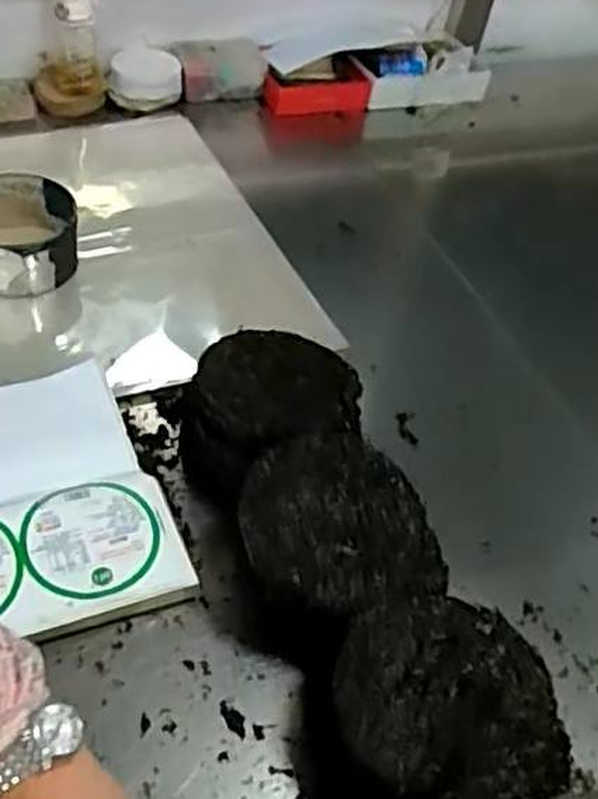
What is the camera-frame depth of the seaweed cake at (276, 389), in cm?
104.8
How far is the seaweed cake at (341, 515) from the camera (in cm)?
91.8
